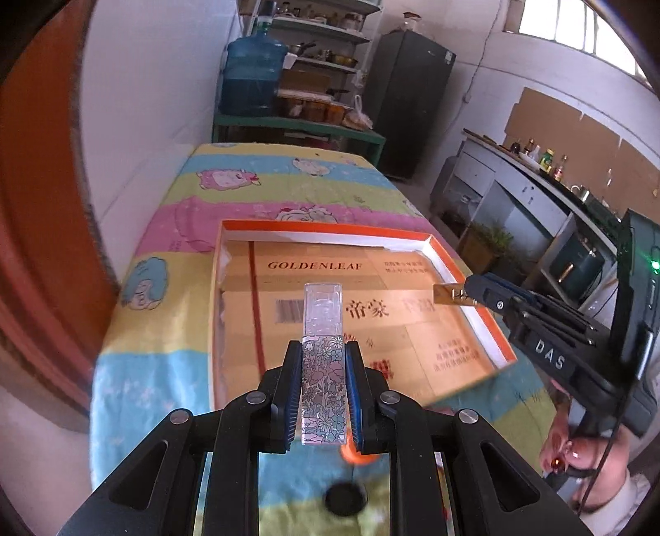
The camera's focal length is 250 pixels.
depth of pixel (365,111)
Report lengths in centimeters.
I'd estimate 190 centimeters.
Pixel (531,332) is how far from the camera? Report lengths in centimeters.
Roughly 10 centimeters.
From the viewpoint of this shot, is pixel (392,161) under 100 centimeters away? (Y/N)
N
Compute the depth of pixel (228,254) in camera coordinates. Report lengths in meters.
Approximately 0.28 meters.
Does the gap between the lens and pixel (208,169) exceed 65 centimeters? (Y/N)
N
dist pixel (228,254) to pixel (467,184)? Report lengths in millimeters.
My estimate is 1554 millimeters.
